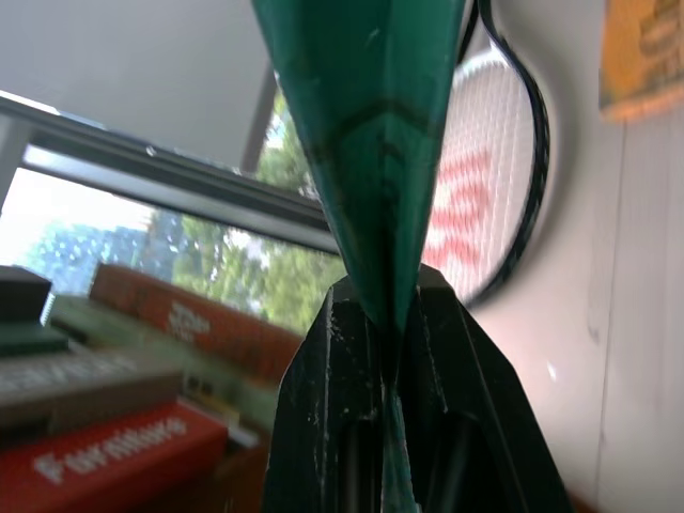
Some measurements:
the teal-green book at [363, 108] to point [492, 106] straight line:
0.39 m
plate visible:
no
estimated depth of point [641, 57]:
0.28 m
